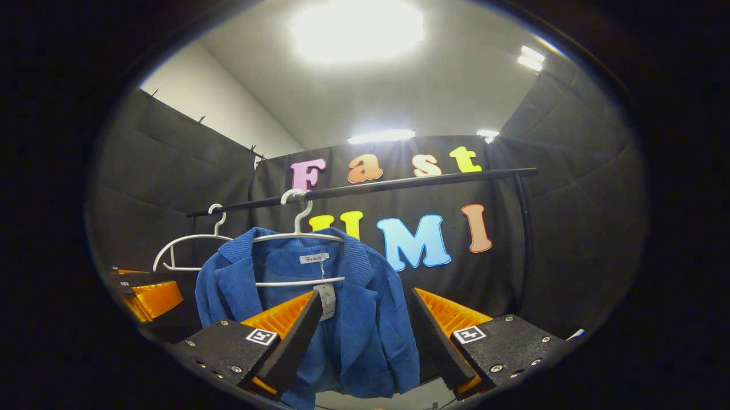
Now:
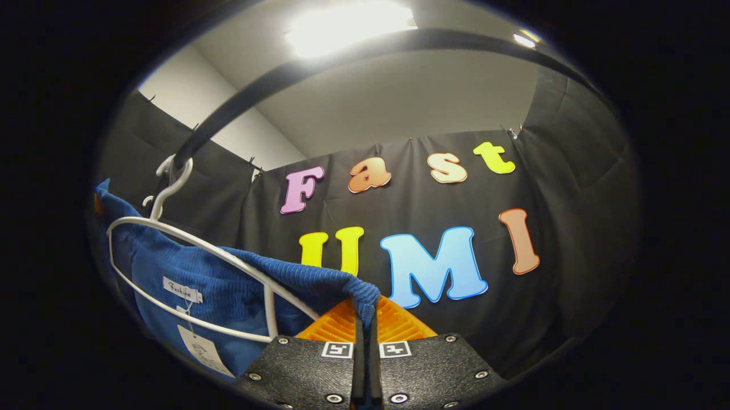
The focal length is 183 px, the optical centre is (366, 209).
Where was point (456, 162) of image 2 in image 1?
[434, 162]
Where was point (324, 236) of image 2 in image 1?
[330, 218]
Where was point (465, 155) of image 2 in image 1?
[442, 157]
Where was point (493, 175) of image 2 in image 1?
[463, 175]
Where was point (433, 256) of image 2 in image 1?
[413, 235]
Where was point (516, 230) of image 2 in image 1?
[474, 220]
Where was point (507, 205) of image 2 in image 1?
[470, 201]
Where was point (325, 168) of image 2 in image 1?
[327, 161]
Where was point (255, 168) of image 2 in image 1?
[257, 156]
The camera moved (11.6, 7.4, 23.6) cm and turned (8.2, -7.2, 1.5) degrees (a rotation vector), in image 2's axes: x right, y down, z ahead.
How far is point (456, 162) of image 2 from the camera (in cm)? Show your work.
In image 1: (434, 162)
Lens distortion: too large to triangulate
Estimated depth: about 78.5 cm
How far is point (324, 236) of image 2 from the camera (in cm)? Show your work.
In image 1: (330, 218)
Lens distortion: small
With the camera's turn undone = (330, 218) rotated by (-8.2, 7.2, -1.5) degrees = (354, 245)
Shift in x = 354 - 324 = 30 px
Pixels from centre = 354 - 366 = -12 px
Depth = (focal length * move right - pixels from centre * move ahead) / shift = (183 * 11.6 - (-12) * 23.6) / 30 = (2122.8 - (-283.2)) / 30 = 2406 / 30 = 80.2 cm
